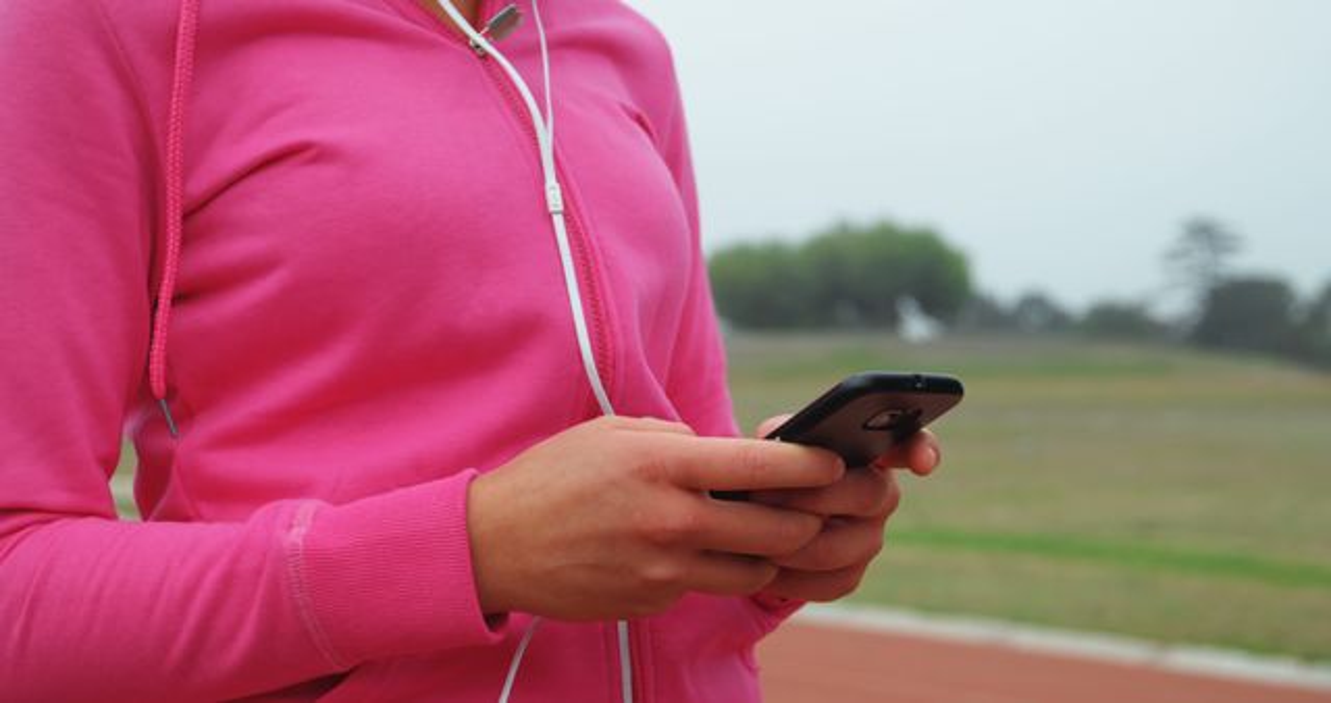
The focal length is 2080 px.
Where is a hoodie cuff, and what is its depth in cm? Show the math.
Pixel: (392, 575)
Edge pixels: (296, 595), (471, 556)
Span in pixels = √((471 − 296)² + (595 − 556)²) = 179 px
Actual span ≈ 6.7 cm
Distance from the camera = focal length × actual span / span in pixels = 2080 × 6.7 / 179 = 77.9 cm
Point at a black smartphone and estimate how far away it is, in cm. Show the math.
Pixel: (870, 412)
Edge pixels: (768, 437), (961, 387)
Span in pixels = √((961 − 768)² + (437 − 387)²) = 199 px
Actual span ≈ 7.5 cm
Distance from the camera = focal length × actual span / span in pixels = 2080 × 7.5 / 199 = 78.4 cm
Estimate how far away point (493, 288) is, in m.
0.840
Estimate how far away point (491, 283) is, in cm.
84.1
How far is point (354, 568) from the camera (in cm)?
77.7
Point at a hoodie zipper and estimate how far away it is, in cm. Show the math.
Pixel: (575, 240)
Edge pixels: (487, 3), (612, 394)
Span in pixels = √((612 − 487)² + (394 − 3)²) = 410 px
Actual span ≈ 16.8 cm
Distance from the camera = focal length × actual span / span in pixels = 2080 × 16.8 / 410 = 85.2 cm
